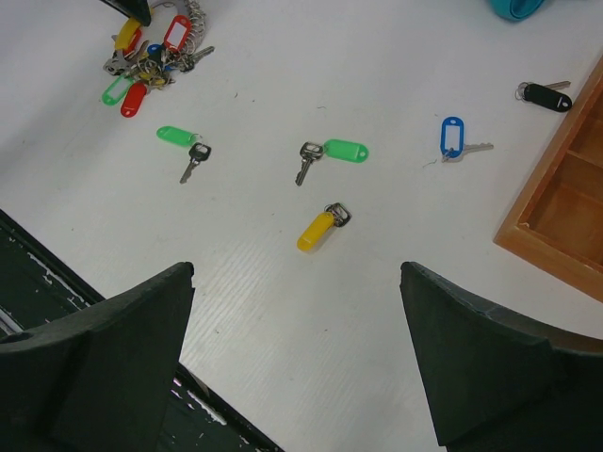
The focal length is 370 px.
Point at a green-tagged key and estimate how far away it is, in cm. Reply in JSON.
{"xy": [349, 151], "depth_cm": 39.2}
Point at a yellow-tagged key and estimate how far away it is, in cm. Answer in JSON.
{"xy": [335, 216], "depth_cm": 37.2}
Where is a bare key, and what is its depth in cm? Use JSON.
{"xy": [200, 153], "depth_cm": 41.8}
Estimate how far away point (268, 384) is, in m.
0.337
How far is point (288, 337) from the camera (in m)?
0.347
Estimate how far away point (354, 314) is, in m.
0.345
